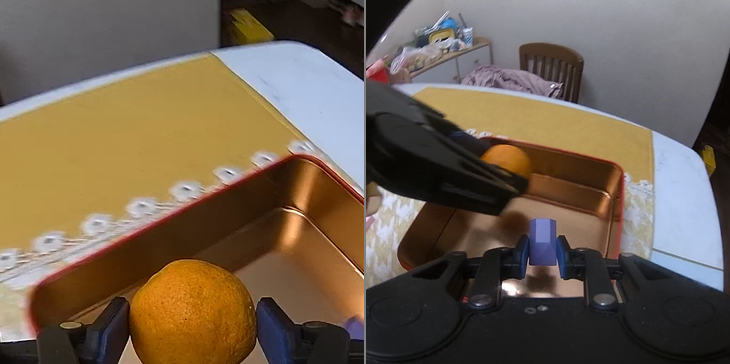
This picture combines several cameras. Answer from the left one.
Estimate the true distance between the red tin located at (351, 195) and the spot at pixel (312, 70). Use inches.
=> about 10 in
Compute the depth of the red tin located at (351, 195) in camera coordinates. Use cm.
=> about 21 cm
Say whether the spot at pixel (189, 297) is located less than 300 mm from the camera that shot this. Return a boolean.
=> true
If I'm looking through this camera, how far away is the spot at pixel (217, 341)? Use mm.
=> about 132 mm
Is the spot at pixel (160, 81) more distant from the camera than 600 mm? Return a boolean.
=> false
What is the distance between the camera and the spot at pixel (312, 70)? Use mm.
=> about 412 mm
